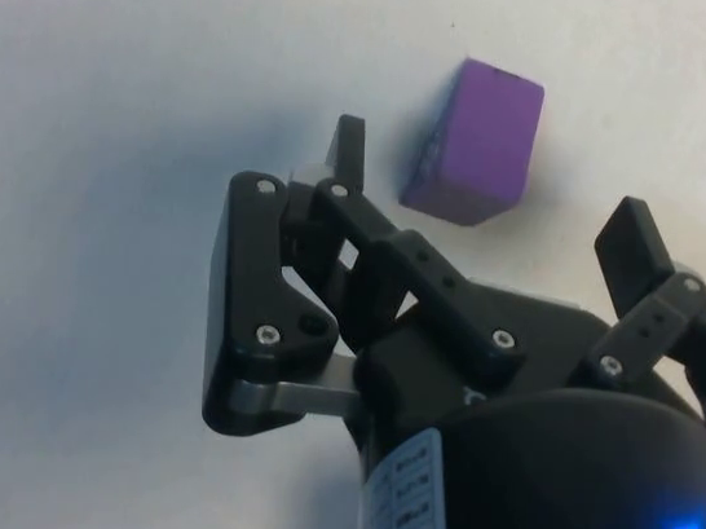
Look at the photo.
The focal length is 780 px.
> Across, is the block bigger than 50 mm? Yes or no?
No.
> Please tell me how long the block is. (Unit: mm)
56 mm.
